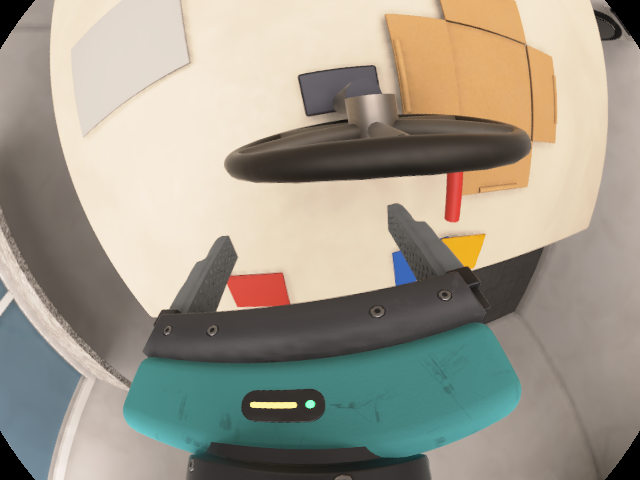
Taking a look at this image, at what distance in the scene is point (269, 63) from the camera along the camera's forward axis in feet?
0.839

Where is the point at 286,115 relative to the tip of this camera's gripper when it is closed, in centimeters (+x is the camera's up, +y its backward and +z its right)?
(18.3, -15.0, -4.2)

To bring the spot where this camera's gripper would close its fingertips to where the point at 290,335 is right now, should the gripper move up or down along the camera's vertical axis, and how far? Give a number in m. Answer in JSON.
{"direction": "down", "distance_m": 0.031}

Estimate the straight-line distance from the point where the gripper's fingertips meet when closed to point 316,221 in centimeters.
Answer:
24.8

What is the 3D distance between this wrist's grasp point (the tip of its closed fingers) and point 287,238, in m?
0.267

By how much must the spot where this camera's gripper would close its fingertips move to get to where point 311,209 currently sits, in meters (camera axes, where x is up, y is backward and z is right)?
(0.047, -0.234, -0.006)

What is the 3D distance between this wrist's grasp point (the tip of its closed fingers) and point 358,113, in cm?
10.1

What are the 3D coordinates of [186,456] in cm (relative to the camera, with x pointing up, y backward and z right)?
(-216.2, -119.0, -133.3)

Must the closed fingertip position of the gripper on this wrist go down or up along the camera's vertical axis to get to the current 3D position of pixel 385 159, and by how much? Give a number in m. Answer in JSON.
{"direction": "up", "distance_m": 0.022}

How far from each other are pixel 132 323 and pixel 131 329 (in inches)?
2.15

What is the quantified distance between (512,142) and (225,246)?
174 millimetres

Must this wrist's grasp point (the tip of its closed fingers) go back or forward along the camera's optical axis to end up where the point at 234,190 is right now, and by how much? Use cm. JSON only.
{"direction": "forward", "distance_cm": 20.8}

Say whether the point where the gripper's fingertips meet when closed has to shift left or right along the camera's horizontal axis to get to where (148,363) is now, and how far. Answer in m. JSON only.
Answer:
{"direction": "left", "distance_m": 0.047}

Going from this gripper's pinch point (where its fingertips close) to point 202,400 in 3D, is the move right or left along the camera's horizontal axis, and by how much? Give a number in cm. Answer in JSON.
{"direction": "left", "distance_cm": 2.1}

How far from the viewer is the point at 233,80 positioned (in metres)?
0.265

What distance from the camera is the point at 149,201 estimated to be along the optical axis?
1.170 ft

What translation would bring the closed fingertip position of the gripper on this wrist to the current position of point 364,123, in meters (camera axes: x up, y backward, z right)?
(0.086, -0.005, 0.043)

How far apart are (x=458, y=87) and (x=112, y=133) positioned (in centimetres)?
64.5

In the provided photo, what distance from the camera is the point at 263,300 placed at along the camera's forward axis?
1.614 feet

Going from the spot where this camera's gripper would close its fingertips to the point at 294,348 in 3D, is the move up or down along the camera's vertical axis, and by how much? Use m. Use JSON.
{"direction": "down", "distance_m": 0.033}
